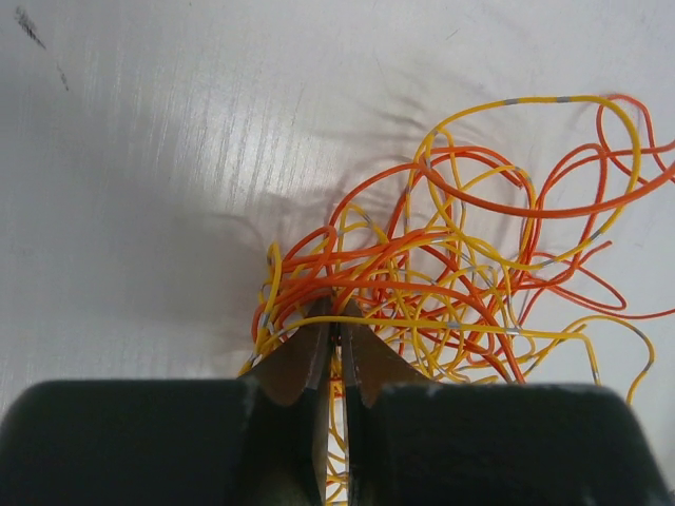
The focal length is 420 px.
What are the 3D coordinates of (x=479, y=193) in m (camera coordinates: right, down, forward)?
(0.062, -0.029, 0.164)

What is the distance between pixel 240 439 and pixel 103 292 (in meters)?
0.099

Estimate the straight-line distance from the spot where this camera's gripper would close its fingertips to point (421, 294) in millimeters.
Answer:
38

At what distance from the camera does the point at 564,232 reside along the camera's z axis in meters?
0.199

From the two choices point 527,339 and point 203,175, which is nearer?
point 203,175

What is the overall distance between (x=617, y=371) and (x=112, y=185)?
0.329 metres

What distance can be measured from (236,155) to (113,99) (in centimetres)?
3.3

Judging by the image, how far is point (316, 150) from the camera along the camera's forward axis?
129mm

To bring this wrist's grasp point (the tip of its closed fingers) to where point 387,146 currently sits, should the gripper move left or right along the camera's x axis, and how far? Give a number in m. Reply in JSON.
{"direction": "right", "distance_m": 0.023}

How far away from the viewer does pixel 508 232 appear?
7.04 inches

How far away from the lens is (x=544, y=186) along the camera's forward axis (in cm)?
18.0

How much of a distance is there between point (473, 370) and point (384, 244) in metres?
0.081

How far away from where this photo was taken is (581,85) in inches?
6.68

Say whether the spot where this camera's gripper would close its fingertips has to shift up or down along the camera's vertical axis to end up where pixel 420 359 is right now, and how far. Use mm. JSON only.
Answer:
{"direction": "down", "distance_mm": 19}

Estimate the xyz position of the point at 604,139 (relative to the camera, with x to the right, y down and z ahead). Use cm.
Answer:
(13.3, -5.9, 18.8)

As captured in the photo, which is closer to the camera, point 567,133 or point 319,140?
point 319,140

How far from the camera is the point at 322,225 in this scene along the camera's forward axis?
0.457 feet

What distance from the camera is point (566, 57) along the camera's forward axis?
160 millimetres

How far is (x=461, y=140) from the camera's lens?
0.499 feet

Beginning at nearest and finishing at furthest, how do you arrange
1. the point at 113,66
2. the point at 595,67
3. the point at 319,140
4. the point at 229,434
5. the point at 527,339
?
the point at 229,434
the point at 113,66
the point at 319,140
the point at 595,67
the point at 527,339

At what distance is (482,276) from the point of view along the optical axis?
0.167m

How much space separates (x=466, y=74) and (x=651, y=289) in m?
0.219

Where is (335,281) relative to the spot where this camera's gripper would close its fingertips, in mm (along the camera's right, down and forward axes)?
(5, -12, -24)

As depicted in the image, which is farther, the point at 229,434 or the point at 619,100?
the point at 619,100

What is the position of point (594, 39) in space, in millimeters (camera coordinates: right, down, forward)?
(112, -93, 164)

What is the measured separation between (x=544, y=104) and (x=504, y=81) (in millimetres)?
26

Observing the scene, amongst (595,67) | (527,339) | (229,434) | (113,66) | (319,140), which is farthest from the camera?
(527,339)
